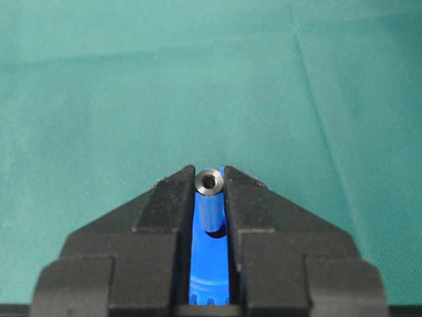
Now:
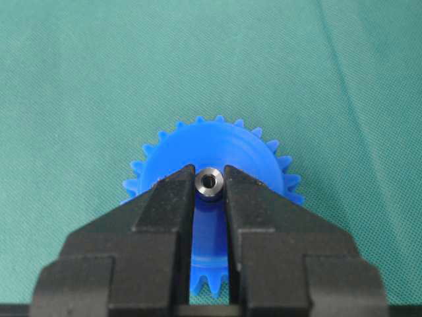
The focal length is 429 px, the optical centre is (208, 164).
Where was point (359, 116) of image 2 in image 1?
[338, 168]
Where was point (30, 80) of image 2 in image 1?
[66, 136]
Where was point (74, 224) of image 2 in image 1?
hidden
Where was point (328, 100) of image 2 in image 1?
[313, 155]
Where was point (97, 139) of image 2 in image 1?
[121, 186]
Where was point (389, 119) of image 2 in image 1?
[363, 171]
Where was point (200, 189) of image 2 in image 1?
moved
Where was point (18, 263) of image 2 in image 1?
hidden
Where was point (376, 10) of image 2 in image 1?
[353, 80]
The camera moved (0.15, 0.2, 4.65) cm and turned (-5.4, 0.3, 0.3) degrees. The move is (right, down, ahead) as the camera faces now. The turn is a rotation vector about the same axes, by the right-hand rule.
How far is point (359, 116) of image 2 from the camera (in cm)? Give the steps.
In image 1: (338, 168)
Lens distortion: small
Without the rotation = (338, 168) rotated by (5.4, -0.3, -0.3) degrees = (336, 127)
Parallax in x = 336 - 359 = -23 px
Pixels from centre = 336 - 208 = 128 px
Depth = (focal length * move right - pixels from centre * move ahead) / parallax = (429 * 0.15 - 128 * 4.65) / (-23) = (64.35 - 595.2) / (-23) = -530.85 / (-23) = 23.1 cm
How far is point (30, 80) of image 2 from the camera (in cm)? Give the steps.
In image 1: (66, 136)
Lens distortion: small
Without the rotation = (66, 136) rotated by (5.4, -0.3, -0.3) degrees = (62, 96)
Parallax in x = 62 - 30 = 32 px
Pixels from centre = 62 - 208 = -146 px
Depth = (focal length * move right - pixels from centre * move ahead) / parallax = (429 * 0.15 - (-146) * 4.65) / 32 = (64.35 - (-678.9)) / 32 = 743.25 / 32 = 23.2 cm
